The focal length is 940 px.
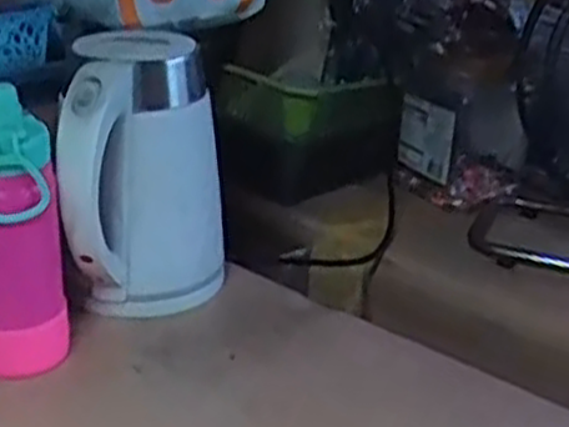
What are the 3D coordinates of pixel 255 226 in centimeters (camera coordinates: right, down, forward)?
(-3.3, 1.5, 105.6)

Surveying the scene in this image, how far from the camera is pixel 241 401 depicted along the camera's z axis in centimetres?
68.4

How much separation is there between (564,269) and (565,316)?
7.4 cm

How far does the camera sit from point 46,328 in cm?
68.9

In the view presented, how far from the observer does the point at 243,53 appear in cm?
113.0

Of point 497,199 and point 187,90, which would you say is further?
point 497,199

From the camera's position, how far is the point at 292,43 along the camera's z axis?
1100mm

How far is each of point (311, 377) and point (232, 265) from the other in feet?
0.605

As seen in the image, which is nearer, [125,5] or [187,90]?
[187,90]

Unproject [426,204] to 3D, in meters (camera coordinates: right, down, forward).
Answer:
(0.152, -0.010, 1.029)

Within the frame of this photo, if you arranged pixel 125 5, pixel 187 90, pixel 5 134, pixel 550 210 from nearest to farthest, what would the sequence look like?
pixel 5 134 → pixel 187 90 → pixel 125 5 → pixel 550 210

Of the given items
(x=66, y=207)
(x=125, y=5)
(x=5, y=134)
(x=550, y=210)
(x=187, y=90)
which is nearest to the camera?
(x=5, y=134)

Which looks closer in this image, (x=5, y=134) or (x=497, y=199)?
(x=5, y=134)

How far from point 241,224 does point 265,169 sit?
6.8cm

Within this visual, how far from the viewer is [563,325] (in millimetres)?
859

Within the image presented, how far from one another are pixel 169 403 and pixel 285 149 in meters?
0.419

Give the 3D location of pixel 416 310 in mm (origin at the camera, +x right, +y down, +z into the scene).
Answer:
(135, 99, 976)

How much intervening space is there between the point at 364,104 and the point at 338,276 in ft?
0.676

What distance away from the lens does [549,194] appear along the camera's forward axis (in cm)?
107.0

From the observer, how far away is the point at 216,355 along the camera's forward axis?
721 millimetres

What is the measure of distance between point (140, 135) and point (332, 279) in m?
0.351

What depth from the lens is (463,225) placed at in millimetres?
969

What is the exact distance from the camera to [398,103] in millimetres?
1076
